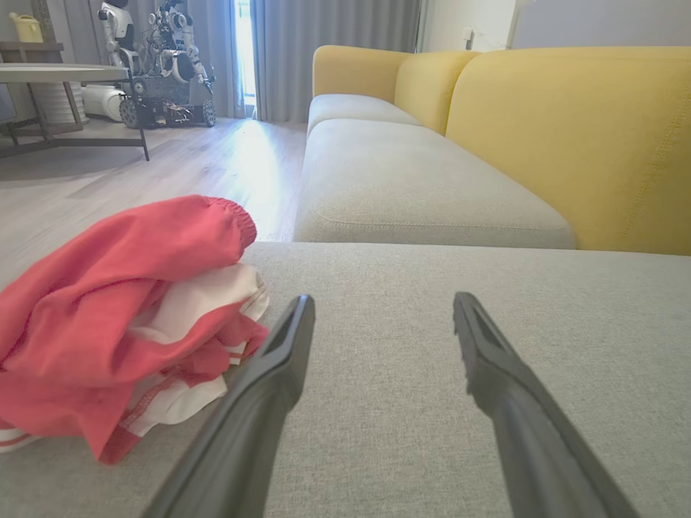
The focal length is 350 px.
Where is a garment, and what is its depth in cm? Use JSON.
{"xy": [111, 335], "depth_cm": 15.1}
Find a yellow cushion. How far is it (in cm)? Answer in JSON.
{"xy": [638, 132], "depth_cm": 62.8}
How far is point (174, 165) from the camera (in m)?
1.91
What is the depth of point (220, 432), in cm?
6.3
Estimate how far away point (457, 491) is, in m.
0.20
